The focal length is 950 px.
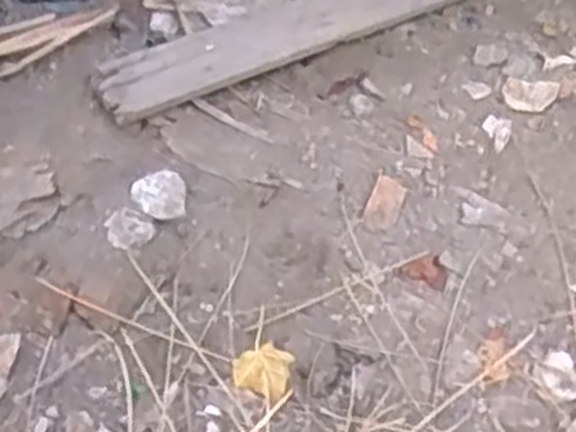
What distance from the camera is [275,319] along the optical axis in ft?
3.40

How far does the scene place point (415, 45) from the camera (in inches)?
50.49

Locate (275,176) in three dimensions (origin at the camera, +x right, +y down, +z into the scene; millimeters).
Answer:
(-14, -46, 1135)

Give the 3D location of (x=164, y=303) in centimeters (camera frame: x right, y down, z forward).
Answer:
(-13.3, 9.4, 103.3)

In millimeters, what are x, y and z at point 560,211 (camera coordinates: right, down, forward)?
(333, -5, 1155)

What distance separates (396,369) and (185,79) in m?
0.45

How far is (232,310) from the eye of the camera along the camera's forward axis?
1037 mm

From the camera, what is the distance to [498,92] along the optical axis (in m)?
1.25

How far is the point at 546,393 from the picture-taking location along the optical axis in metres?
1.00

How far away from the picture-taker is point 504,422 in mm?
977

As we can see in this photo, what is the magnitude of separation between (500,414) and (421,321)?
13.1 centimetres

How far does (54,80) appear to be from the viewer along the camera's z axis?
1.19m

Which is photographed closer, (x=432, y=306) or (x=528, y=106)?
(x=432, y=306)

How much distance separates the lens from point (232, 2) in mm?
1250

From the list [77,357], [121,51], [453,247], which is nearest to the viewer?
[77,357]

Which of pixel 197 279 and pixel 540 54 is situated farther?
pixel 540 54

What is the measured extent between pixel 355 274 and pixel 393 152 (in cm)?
18.6

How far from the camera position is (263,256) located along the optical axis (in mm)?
1076

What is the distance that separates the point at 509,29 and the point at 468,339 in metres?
0.49

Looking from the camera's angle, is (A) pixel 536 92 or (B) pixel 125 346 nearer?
(B) pixel 125 346

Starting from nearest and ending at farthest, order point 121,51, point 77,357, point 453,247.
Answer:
point 77,357 → point 453,247 → point 121,51

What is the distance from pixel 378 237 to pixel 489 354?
18.5 cm

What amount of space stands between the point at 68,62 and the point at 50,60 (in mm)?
22
